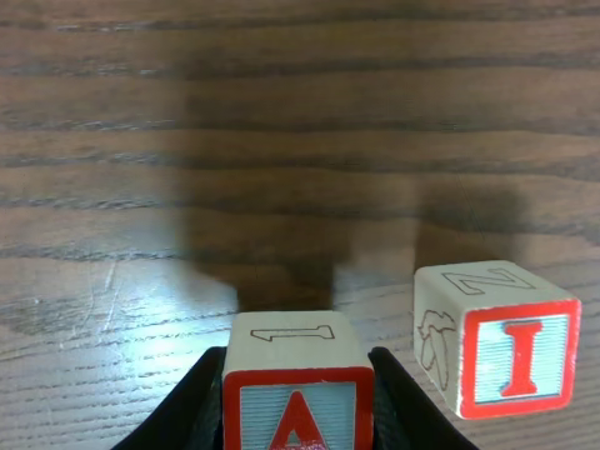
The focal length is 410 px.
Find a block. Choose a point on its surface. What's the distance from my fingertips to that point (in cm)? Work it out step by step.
Where the fingertips would meet: pixel (291, 369), depth ≈ 9.5 cm
Block: pixel (496, 318), depth ≈ 9.4 cm
Forward = object depth - fingertip depth = 9.4 - 9.5 = -0.1 cm
Right of the fingertips ≈ 4.8 cm
Down from the fingertips ≈ -1.2 cm
Total distance = √(forward² + right² + down²) = √((-0.1)² + 4.8² + (-1.2)²) = 4.9 cm
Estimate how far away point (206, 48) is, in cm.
10.3
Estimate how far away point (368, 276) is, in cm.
12.1
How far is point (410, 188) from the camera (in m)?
0.116
